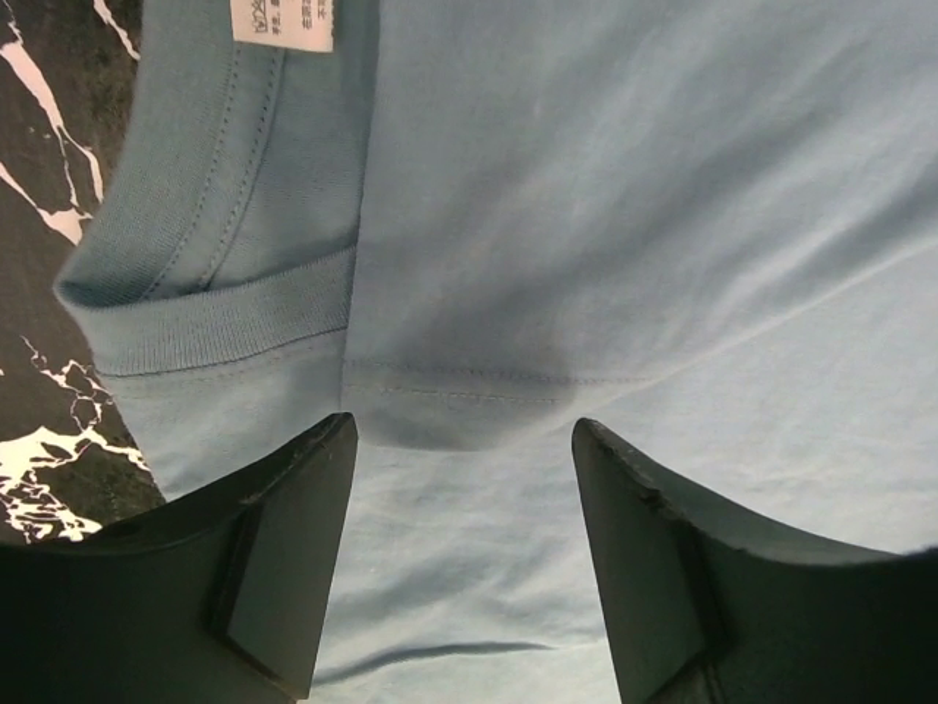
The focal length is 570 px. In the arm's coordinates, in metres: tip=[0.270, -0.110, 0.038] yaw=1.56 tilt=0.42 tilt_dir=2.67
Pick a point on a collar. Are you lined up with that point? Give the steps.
Collar: pixel (191, 316)
Where the gripper would land: (448, 381)
Error right in the picture ≈ -0.067 m
Error up in the picture ≈ 0.026 m
Picture right, in the arm's axes = (cos(yaw), sin(yaw)) = (cos(1.56), sin(1.56)) = (0.011, 1.000)
Picture up, in the arm's axes = (-sin(yaw), cos(yaw)) = (-1.000, 0.011)
Move = error right × picture right + error up × picture up = -0.067 × (0.011, 1.000) + 0.026 × (-1.000, 0.011) = (-0.027, -0.067) m
New position = tip + move = (0.270, -0.110) + (-0.027, -0.067) = (0.243, -0.177) m
Distance to move = √((-0.027)² + (-0.067)²) = 0.072 m
Lined up (within 0.02 m)? 0.072 ≥ 0.02, so no
